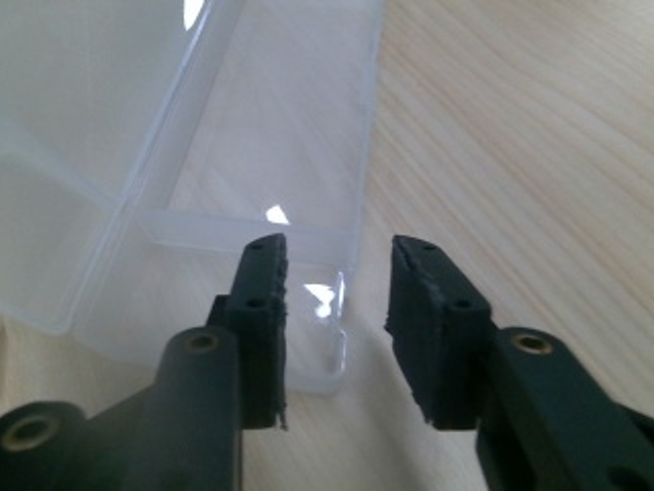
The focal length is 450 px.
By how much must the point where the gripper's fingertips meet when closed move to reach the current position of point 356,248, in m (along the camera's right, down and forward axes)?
(0.008, -0.005, 0.036)

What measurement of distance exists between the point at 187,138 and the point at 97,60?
0.071m

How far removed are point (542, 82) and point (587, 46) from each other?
34 mm

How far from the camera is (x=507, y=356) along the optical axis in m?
0.068

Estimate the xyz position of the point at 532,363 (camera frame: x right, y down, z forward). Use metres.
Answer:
(0.030, 0.017, 0.067)

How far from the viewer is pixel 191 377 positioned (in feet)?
0.197

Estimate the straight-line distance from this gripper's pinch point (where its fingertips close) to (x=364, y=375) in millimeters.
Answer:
35

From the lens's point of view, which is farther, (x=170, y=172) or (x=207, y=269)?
(x=170, y=172)

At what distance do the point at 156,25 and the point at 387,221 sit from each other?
0.514ft

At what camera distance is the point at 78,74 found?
195 millimetres

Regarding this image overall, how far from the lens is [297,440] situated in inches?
4.68

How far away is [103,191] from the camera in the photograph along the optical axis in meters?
0.162

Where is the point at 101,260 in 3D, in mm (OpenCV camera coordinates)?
(-77, 5, 147)

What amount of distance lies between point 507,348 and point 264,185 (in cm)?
11.3

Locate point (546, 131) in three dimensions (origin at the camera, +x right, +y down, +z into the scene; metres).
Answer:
(0.084, -0.044, 0.175)

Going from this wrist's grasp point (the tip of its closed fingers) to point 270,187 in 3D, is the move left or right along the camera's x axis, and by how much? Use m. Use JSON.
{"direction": "left", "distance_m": 0.023}

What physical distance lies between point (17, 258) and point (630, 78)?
0.247 meters

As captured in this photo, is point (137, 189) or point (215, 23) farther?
point (215, 23)

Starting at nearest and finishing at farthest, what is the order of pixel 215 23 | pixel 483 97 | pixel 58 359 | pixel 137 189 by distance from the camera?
pixel 58 359 < pixel 137 189 < pixel 483 97 < pixel 215 23

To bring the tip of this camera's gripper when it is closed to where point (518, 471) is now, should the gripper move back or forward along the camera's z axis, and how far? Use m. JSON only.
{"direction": "back", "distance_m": 0.047}

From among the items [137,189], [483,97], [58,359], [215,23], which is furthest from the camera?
[215,23]

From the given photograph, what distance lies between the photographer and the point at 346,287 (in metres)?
0.142

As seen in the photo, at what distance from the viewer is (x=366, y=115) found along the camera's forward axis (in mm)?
180

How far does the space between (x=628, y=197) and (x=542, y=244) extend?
3.8 centimetres

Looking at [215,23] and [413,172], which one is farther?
[215,23]

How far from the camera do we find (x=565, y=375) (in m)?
0.065

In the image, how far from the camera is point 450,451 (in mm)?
118
